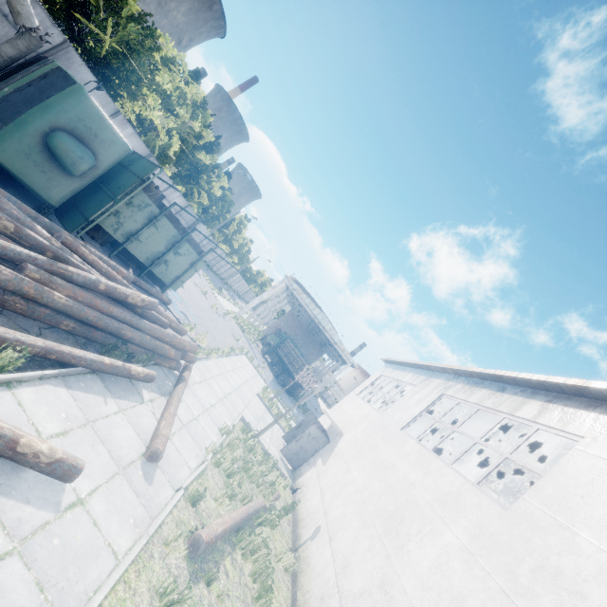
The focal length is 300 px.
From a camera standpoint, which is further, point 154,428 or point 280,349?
point 280,349

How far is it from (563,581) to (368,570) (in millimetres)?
3703

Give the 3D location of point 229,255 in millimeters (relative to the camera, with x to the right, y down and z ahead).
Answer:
(-15712, -10238, 64875)

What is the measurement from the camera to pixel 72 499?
13.6 feet

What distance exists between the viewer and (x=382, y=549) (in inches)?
263

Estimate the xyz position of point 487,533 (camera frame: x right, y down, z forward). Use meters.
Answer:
(3.27, 4.08, 5.38)

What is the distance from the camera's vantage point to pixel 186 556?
5242 mm

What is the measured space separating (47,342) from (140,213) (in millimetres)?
8197

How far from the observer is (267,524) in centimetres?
861

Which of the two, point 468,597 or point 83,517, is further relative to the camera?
point 468,597

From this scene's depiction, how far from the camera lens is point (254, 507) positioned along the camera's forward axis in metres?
7.89

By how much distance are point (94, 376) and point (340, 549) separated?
713 centimetres

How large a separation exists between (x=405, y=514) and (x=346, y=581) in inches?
74.6

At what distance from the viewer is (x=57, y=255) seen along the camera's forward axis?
6289 mm

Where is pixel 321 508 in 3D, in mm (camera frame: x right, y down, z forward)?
(601, 6670, 9859)

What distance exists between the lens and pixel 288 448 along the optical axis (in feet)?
48.0

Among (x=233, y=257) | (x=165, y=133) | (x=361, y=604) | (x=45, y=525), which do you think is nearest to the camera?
(x=45, y=525)

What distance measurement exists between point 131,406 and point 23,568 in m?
3.66

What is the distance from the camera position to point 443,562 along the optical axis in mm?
5461

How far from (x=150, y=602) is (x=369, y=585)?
167 inches

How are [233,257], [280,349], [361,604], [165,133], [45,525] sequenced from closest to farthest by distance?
[45,525] → [361,604] → [165,133] → [280,349] → [233,257]

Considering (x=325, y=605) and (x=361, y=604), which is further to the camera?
(x=325, y=605)

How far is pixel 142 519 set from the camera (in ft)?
16.2
